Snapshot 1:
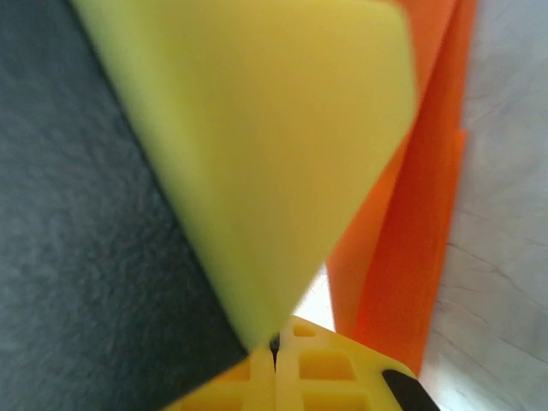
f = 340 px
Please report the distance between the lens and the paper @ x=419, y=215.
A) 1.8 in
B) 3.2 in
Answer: B
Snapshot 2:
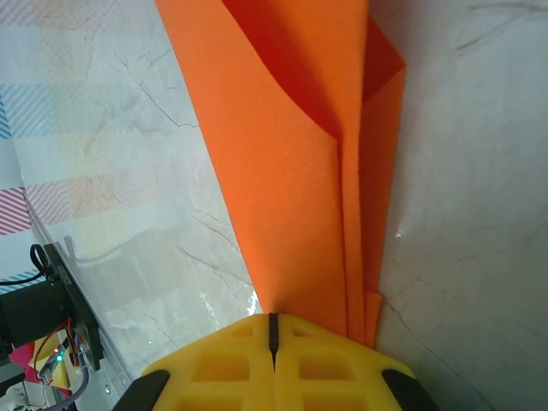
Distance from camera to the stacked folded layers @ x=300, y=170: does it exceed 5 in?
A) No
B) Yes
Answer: A
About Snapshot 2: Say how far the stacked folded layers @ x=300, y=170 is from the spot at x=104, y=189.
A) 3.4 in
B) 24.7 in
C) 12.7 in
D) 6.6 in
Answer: D
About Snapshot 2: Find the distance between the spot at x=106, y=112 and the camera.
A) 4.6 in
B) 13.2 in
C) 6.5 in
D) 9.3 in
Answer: C
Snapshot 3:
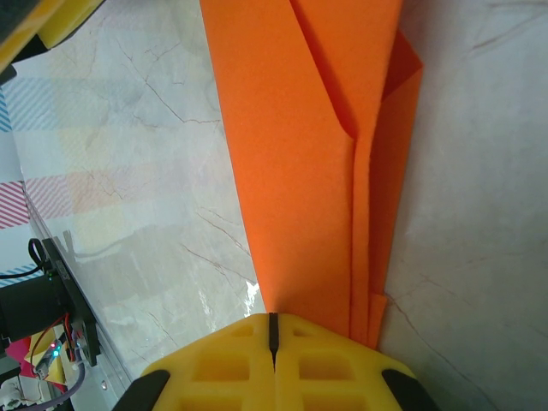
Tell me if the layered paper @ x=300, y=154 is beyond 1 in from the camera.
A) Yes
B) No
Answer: A
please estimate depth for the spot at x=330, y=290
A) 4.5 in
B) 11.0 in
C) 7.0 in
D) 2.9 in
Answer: D
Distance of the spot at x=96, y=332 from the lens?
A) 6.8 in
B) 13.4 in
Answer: B
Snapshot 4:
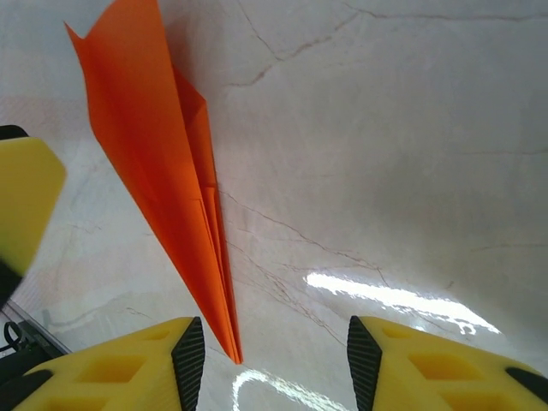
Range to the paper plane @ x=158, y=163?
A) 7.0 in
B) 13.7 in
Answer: A
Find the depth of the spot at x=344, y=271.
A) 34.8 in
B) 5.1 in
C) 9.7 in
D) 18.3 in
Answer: B
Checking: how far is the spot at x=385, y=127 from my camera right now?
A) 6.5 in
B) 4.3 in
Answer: B
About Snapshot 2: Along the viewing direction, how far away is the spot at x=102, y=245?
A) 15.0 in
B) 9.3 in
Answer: B
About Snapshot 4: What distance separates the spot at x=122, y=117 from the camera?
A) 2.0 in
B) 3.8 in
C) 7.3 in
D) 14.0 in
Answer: C
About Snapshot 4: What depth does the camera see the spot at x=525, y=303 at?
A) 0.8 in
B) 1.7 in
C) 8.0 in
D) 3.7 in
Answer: D
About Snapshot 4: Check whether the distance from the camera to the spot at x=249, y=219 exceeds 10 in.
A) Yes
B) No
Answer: B
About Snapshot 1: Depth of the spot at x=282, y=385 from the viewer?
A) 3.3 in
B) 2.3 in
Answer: B
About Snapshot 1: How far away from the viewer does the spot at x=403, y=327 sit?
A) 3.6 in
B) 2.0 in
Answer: A
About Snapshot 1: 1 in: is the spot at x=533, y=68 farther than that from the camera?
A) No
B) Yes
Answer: B
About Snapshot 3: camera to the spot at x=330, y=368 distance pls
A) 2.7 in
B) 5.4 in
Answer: A
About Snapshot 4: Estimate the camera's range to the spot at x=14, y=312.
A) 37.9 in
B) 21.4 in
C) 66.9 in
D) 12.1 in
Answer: B
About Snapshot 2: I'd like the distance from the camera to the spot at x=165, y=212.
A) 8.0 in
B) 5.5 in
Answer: B
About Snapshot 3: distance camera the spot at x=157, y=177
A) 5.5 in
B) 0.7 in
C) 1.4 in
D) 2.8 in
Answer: A
